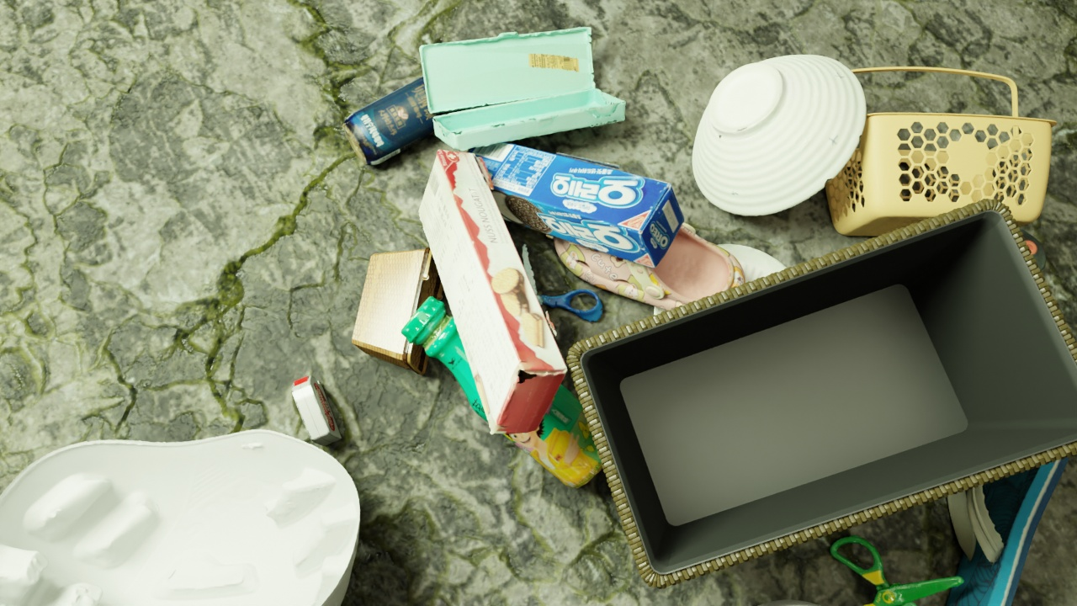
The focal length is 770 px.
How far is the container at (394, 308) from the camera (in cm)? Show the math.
Endpoints: (427, 248), (401, 367)
Real size ≈ 11.6 cm
Size in pixels = √((427 − 401)² + (367 − 248)²) = 122 px
Depth = focal length × real size ÷ size in pixels = 770 × 11.6 ÷ 122 = 73.2 cm
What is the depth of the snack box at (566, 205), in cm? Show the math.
Endpoints: (474, 153), (683, 218)
Real size ≈ 20.3 cm
Size in pixels = √((683 − 474)² + (218 − 153)²) = 219 px
Depth = focal length × real size ÷ size in pixels = 770 × 20.3 ÷ 219 = 71.4 cm
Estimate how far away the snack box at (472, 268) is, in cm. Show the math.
Endpoints: (441, 150), (536, 430)
Real size ≈ 24.7 cm
Size in pixels = √((536 − 441)² + (430 − 150)²) = 296 px
Depth = focal length × real size ÷ size in pixels = 770 × 24.7 ÷ 296 = 64.3 cm
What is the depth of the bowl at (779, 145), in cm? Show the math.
Endpoints: (695, 134), (862, 134)
Real size ≈ 15.9 cm
Size in pixels = 862 − 695 = 167 px
Depth = focal length × real size ÷ size in pixels = 770 × 15.9 ÷ 167 = 73.3 cm
